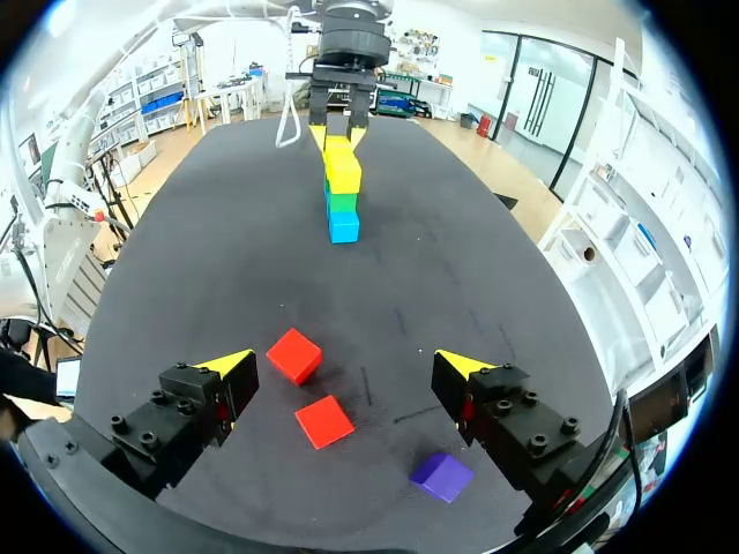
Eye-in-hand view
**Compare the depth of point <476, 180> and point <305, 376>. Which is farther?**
point <476, 180>

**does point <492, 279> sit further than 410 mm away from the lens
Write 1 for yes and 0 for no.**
0

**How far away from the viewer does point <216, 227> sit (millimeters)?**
290

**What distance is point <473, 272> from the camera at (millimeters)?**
279

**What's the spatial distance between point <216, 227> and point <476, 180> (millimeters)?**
501

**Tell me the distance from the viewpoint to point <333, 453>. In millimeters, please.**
145

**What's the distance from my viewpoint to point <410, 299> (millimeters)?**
246

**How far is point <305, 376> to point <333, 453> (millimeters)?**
66

